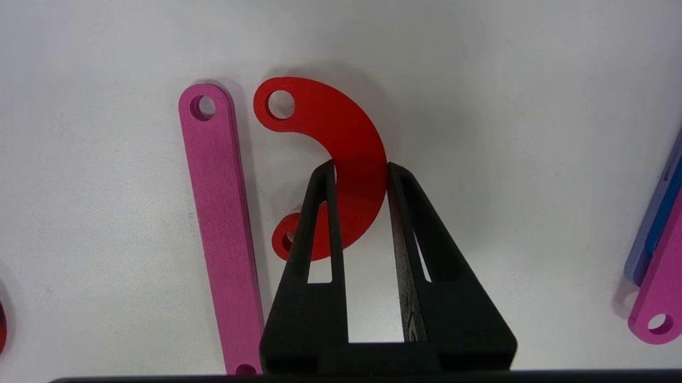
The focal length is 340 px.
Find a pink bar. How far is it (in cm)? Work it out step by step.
Location: (218, 213)
Edges: (200, 232), (250, 225)
Size in the image = sqrt((250 - 200)^2 + (232 - 225)^2) = 50 px
Actual size ≈ 2.0 cm
Distance from the camera = focal length * actual size / size in the image = 340 * 2.0 / 50 = 13.6 cm
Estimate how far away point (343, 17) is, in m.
0.121
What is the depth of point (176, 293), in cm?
14.9
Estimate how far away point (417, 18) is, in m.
0.121
